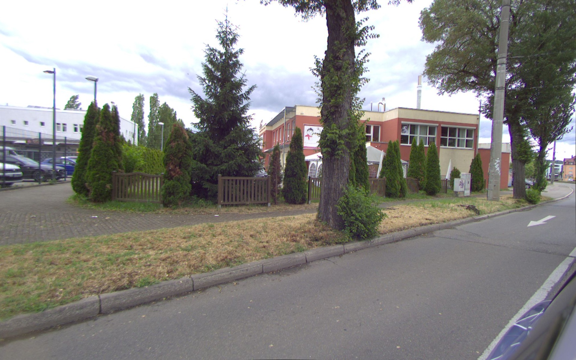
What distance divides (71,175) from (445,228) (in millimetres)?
12464

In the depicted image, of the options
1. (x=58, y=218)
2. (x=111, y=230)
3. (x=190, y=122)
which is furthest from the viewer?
(x=190, y=122)

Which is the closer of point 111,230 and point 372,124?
point 111,230

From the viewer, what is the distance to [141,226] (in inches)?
278

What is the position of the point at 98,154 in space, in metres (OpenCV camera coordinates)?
(-6.18, -0.72, 9.92)

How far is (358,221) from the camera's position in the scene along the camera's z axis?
246 inches

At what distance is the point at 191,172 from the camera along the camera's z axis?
35.2ft

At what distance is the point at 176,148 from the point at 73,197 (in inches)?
187

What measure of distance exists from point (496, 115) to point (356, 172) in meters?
8.70

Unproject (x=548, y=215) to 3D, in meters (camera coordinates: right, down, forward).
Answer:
(11.18, 1.58, 12.60)

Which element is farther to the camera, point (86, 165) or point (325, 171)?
point (86, 165)

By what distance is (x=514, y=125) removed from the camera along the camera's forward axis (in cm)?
1811

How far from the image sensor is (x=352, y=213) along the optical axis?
6.59 m

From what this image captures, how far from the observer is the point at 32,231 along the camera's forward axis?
6.20 meters

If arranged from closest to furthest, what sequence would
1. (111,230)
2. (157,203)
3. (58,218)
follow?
(111,230), (58,218), (157,203)

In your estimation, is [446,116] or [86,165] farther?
[446,116]

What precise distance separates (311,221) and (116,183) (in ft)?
23.4

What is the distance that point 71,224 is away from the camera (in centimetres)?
704

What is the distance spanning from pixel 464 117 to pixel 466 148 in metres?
2.80

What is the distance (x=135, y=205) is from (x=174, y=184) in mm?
1463

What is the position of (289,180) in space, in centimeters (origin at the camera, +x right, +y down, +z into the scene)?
(22, 14, 1181)

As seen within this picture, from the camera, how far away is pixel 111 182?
33.1 ft

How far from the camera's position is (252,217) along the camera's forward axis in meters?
8.65
